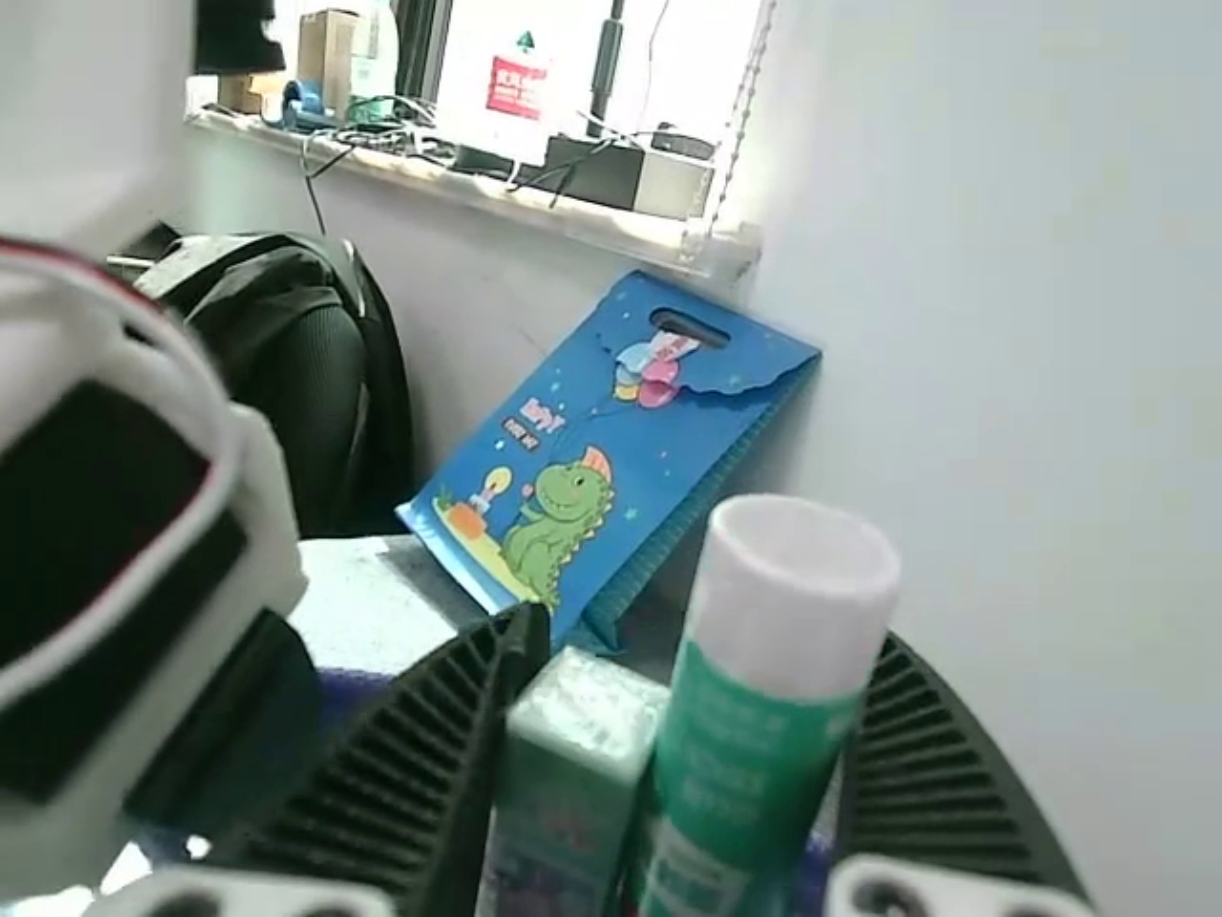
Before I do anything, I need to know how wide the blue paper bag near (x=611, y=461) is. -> roughly 10.5 in
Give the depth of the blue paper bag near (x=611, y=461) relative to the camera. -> Close to 22.6 in.
